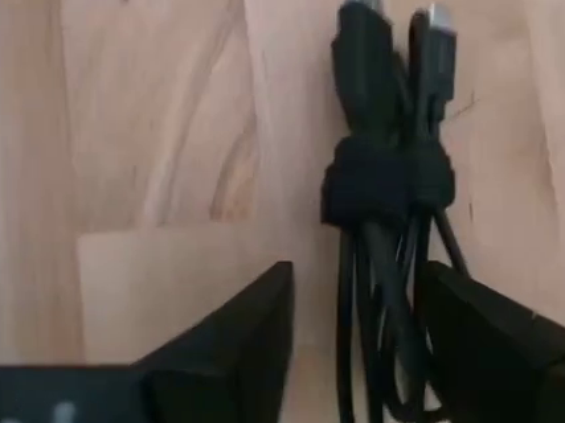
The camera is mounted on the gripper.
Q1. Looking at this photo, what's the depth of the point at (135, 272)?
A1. 10.9 cm

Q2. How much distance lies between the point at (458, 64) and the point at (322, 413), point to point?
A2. 11.0 cm

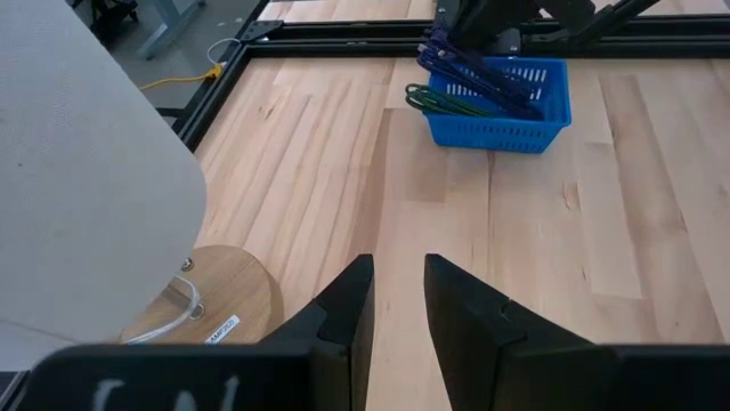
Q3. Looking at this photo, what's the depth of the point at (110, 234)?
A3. 15.7 cm

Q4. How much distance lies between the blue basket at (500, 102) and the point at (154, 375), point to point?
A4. 47.4 cm

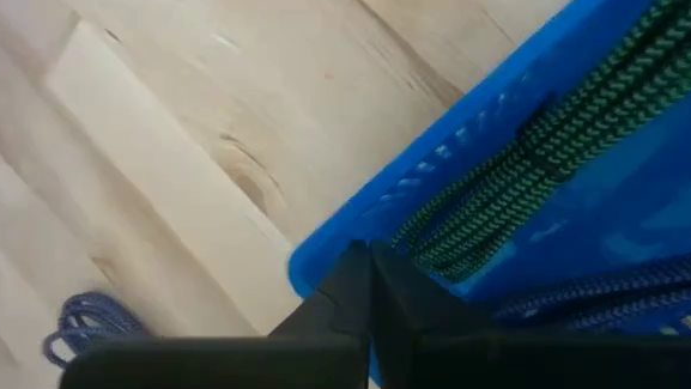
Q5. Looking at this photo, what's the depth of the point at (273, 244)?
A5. 17.3 cm

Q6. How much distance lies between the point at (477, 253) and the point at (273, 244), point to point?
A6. 8.6 cm

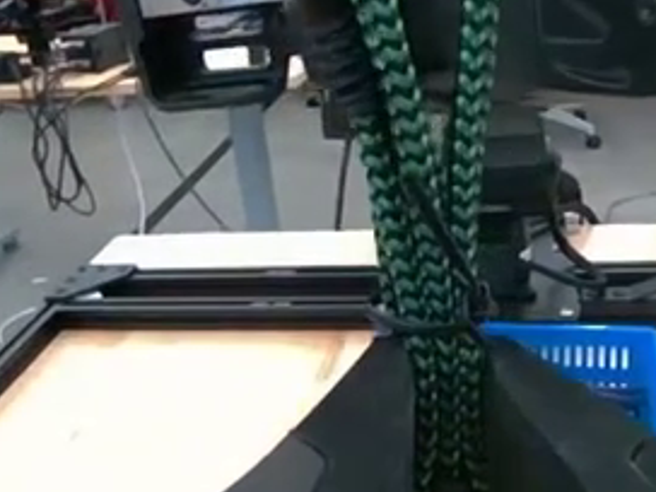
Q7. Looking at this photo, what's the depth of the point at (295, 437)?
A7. 7.5 cm

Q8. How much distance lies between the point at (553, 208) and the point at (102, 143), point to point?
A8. 370.5 cm

